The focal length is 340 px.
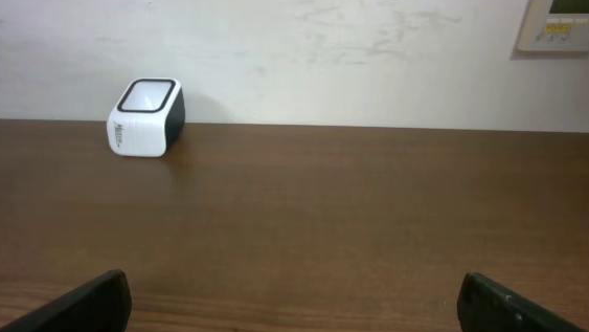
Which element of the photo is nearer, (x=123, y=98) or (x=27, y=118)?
(x=123, y=98)

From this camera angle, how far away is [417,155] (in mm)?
530

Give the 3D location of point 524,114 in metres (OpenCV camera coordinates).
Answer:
(0.414, -0.092, 0.608)

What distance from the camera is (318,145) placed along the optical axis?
0.555 metres

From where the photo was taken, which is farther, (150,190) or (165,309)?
(150,190)

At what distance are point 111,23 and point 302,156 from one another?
0.388 metres

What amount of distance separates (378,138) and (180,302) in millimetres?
408

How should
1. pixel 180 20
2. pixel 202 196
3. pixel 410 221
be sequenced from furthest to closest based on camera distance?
pixel 180 20 → pixel 202 196 → pixel 410 221

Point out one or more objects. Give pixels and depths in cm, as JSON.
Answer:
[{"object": "wall panel", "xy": [579, 15], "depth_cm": 52.5}]

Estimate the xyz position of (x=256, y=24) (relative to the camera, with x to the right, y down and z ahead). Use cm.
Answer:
(-6.1, -22.9, 54.8)

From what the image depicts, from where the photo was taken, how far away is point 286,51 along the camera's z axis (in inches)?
22.36

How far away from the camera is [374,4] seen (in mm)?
528

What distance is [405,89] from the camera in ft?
1.945

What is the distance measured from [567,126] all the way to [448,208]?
394 millimetres

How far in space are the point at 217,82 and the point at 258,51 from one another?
93 mm

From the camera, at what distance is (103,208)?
0.402 metres

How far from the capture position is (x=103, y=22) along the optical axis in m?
0.555

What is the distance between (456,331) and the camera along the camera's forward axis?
270mm
